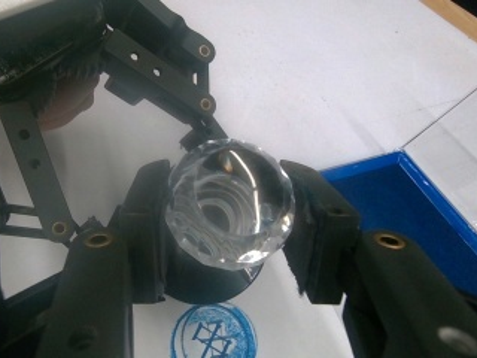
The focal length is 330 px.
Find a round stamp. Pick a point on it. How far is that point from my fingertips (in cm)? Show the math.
Where the fingertips would meet: at (223, 197), depth ≈ 11.2 cm
Round stamp: at (212, 333), depth ≈ 16.9 cm
Ahead = object depth − fingertip depth = 16.9 − 11.2 = 5.7 cm
Right of the fingertips ≈ -0.1 cm
Down from the fingertips ≈ 7.4 cm
Total distance = √(ahead² + right² + down²) = √(5.7² + (-0.1)² + 7.4²) = 9.3 cm
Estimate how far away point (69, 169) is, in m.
0.221
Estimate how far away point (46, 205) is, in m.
0.108
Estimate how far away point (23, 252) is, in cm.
18.6
